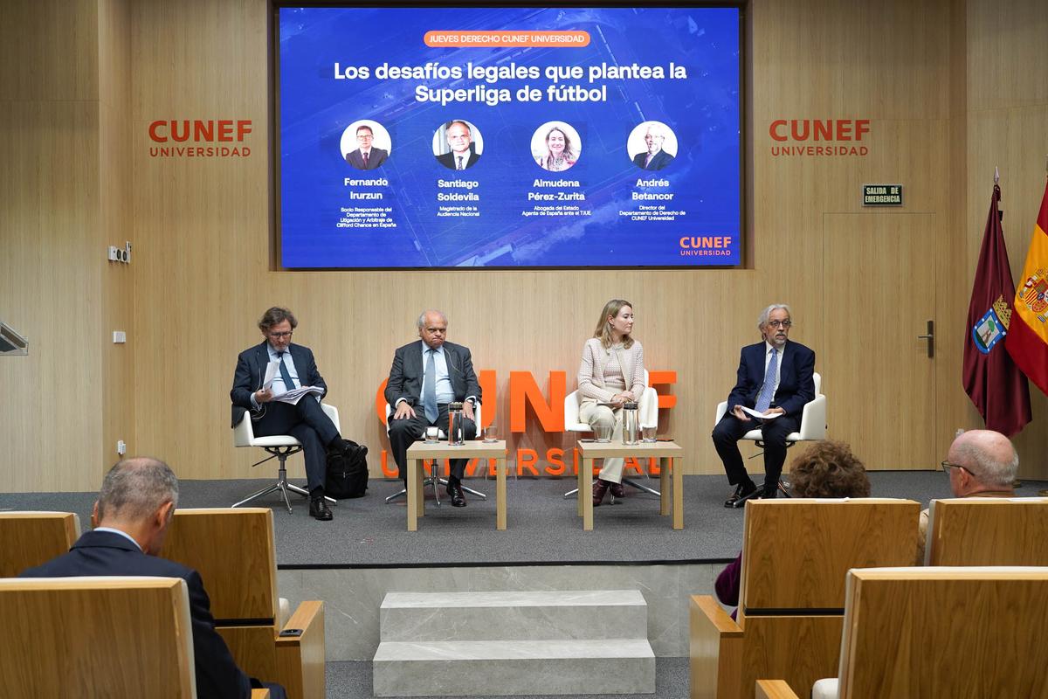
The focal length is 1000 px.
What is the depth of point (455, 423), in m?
5.752
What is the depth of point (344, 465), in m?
6.352
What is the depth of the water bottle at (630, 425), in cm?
569.9
